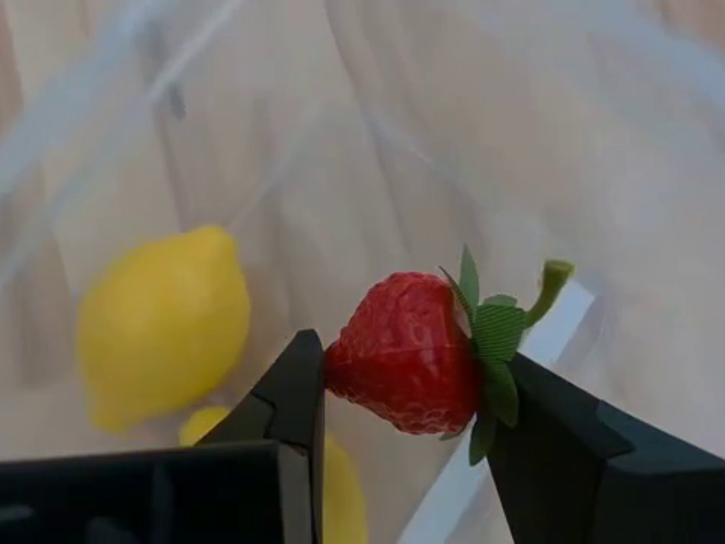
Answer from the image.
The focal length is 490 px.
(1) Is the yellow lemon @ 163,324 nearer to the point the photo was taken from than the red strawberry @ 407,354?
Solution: no
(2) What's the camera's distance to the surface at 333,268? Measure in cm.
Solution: It's about 15.9 centimetres away.
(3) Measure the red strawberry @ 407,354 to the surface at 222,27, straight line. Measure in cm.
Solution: approx 14.2 centimetres
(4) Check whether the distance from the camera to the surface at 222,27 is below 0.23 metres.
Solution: yes
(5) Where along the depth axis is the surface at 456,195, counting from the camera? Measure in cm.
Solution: Maybe 16.2 centimetres.
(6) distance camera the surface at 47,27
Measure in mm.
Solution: About 173 millimetres.
